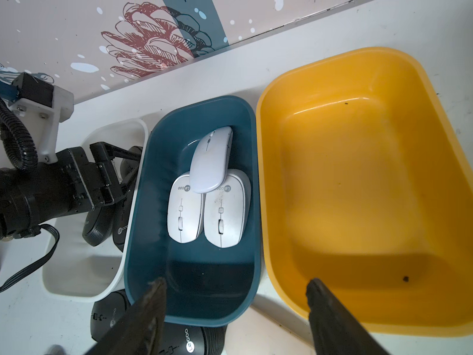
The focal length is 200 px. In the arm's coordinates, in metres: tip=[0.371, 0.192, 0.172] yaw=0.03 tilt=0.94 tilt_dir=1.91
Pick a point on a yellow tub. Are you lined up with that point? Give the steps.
Yellow tub: pixel (377, 217)
Where the gripper would land, going straight down: (277, 281)
Offset right in the image ≈ 0.100 m
Offset up in the image ≈ 0.059 m
Image right, in the arm's axes = (cos(yaw), sin(yaw)) = (cos(0.03), sin(0.03)) = (1.000, 0.030)
Image up, in the arm's axes = (-sin(yaw), cos(yaw)) = (-0.030, 1.000)
Move = offset right × image right + offset up × image up = 0.100 × (1.000, 0.030) + 0.059 × (-0.030, 1.000) = (0.098, 0.062) m
New position = tip + move = (0.371, 0.192) + (0.098, 0.062) = (0.469, 0.254) m
Distance to move = √(0.098² + 0.062²) = 0.116 m
Lined up (within 0.02 m)? 0.116 ≥ 0.02, so no
